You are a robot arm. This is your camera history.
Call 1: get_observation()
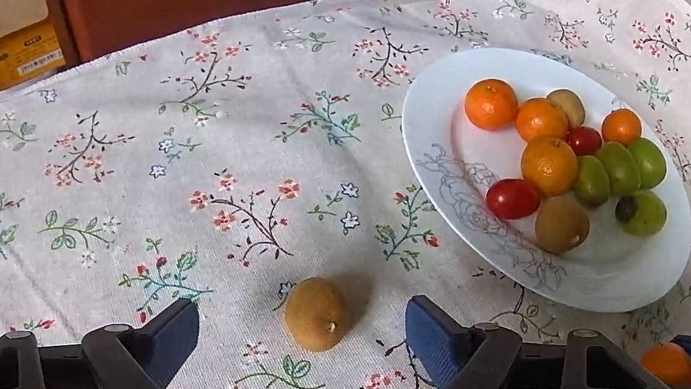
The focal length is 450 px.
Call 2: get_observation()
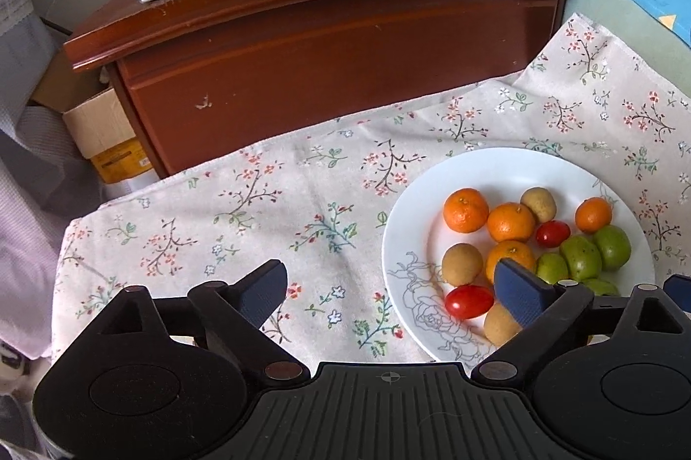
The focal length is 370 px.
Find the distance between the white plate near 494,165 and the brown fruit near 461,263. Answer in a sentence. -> distance from the white plate near 494,165 to the brown fruit near 461,263 is roughly 4.3 inches
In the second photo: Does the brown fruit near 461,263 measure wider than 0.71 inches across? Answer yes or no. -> Yes
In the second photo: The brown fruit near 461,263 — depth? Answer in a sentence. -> The brown fruit near 461,263 lies at roughly 8.8 inches from the camera.
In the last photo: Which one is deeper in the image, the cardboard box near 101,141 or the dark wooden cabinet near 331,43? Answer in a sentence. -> As for the dark wooden cabinet near 331,43 and the cardboard box near 101,141, the farther away is the cardboard box.
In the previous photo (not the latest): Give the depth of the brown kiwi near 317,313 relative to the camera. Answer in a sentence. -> The image puts the brown kiwi near 317,313 at a depth of 6.7 inches.
